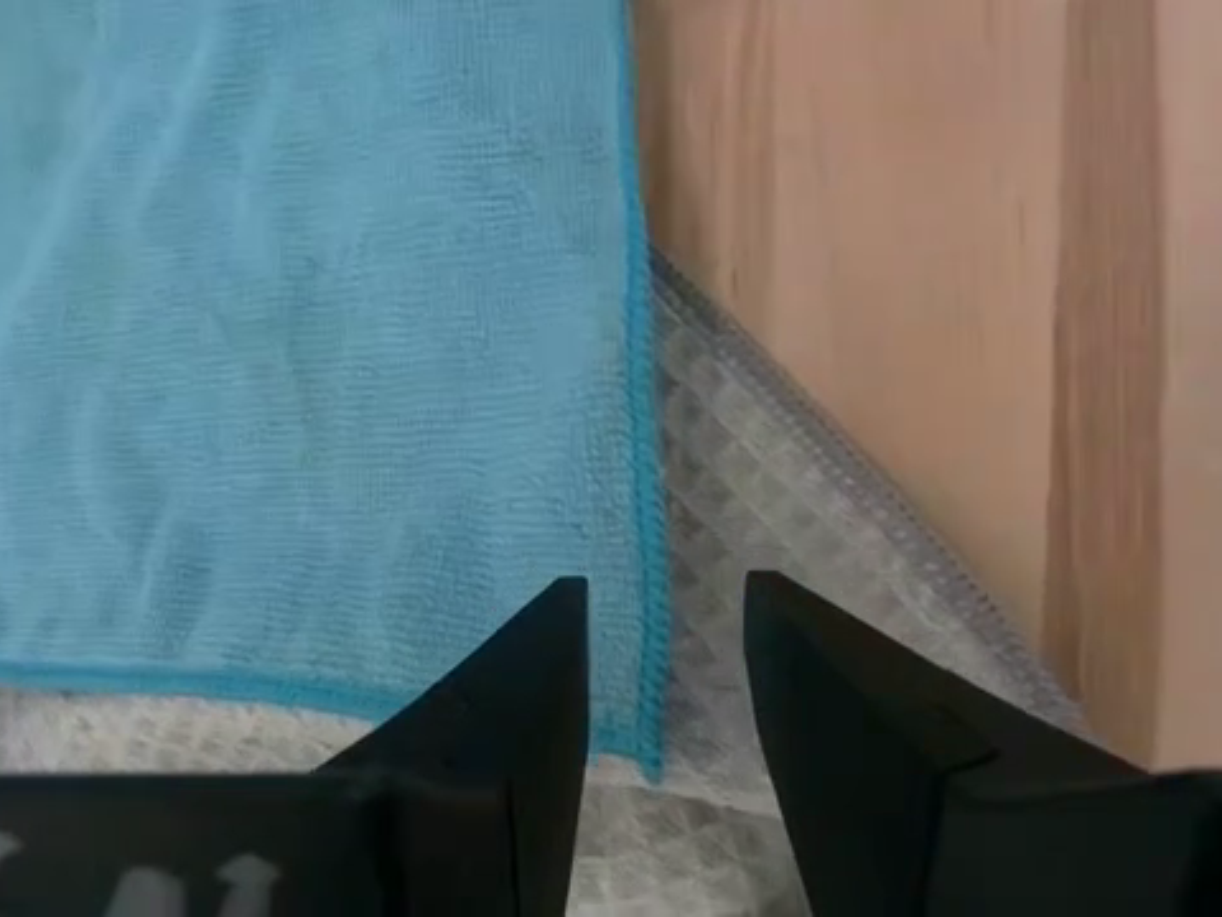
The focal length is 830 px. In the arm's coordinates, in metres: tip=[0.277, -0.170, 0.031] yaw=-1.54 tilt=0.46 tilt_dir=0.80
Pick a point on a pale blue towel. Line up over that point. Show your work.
Pale blue towel: at (207, 334)
Where the gripper would land: (713, 570)
Gap right in the image ≈ -0.110 m
Gap up in the image ≈ 0.046 m
Image right, in the arm's axes = (cos(yaw), sin(yaw)) = (cos(-1.54), sin(-1.54)) = (0.031, -1.000)
Image up, in the arm's axes = (-sin(yaw), cos(yaw)) = (1.000, 0.031)
Move = gap right × image right + gap up × image up = -0.110 × (0.031, -1.000) + 0.046 × (1.000, 0.031) = (0.043, 0.111) m
Goal = tip + move = (0.277, -0.170) + (0.043, 0.111) = (0.320, -0.059) m
Length of the move = √(0.043² + 0.111²) = 0.119 m
Lined up before the move (within 0.02 m)? 0.119 ≥ 0.02, so no
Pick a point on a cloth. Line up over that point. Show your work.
Cloth: at (785, 505)
Where the gripper would land: (713, 570)
Gap right in the image ≈ 0.012 m
Gap up in the image ≈ 0.012 m
Image right, in the arm's axes = (cos(yaw), sin(yaw)) = (cos(-1.54), sin(-1.54)) = (0.031, -1.000)
Image up, in the arm's axes = (-sin(yaw), cos(yaw)) = (1.000, 0.031)
Move = gap right × image right + gap up × image up = 0.012 × (0.031, -1.000) + 0.012 × (1.000, 0.031) = (0.012, -0.012) m
Goal = tip + move = (0.277, -0.170) + (0.012, -0.012) = (0.289, -0.182) m
Length of the move = √(0.012² + (-0.012)²) = 0.017 m
Lined up before the move (within 0.02 m)? 0.017 < 0.02, so yes
